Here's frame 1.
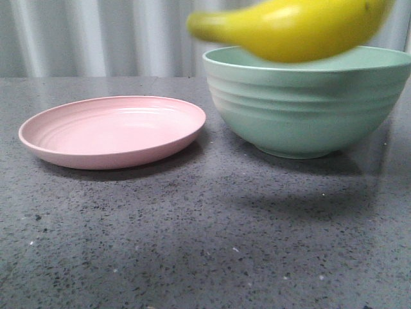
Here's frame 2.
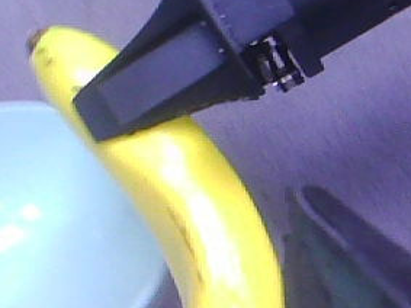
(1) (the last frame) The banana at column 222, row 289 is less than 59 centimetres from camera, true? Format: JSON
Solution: {"estimate": true}
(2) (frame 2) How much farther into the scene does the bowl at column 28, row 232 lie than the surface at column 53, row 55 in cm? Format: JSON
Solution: {"estimate_cm": 17.4}
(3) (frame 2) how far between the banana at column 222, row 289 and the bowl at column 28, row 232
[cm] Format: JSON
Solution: {"estimate_cm": 24.7}
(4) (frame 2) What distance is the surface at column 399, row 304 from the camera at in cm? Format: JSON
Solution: {"estimate_cm": 8.1}
